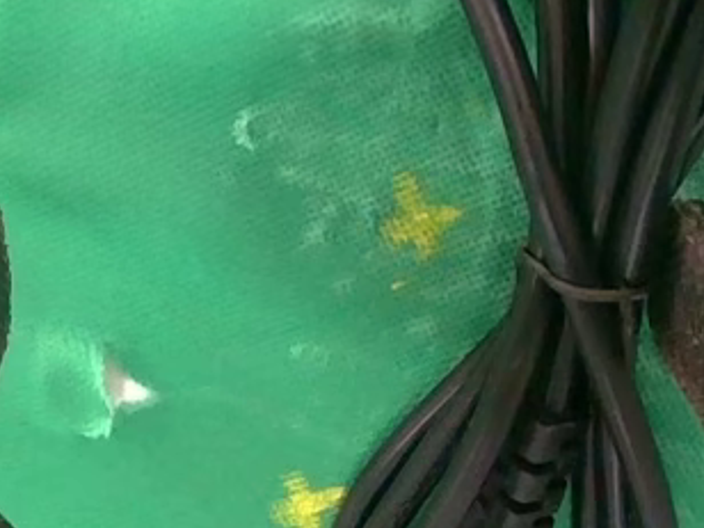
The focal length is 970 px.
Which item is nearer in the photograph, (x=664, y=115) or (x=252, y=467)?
(x=664, y=115)

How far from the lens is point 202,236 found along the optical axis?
195mm

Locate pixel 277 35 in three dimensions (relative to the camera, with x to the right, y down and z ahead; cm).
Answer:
(-1.4, -4.3, 18.0)

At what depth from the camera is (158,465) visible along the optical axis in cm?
21.2

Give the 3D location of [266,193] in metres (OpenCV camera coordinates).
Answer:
(-0.017, -0.014, 0.191)

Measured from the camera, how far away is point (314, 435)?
0.208m

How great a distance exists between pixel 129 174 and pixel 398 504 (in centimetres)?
8.1

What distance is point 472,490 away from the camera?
174 millimetres

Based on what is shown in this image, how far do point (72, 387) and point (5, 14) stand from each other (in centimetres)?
7.9

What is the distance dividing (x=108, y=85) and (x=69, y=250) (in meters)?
0.036

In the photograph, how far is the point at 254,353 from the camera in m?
0.202

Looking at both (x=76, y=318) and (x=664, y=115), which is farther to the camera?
(x=76, y=318)

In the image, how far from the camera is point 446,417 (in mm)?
182

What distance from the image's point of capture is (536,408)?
171 millimetres

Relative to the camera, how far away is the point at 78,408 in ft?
0.682

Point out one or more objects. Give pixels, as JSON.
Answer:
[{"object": "data cable", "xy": [588, 193]}]

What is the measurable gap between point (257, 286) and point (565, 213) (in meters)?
0.069

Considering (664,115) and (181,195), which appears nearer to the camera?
(664,115)
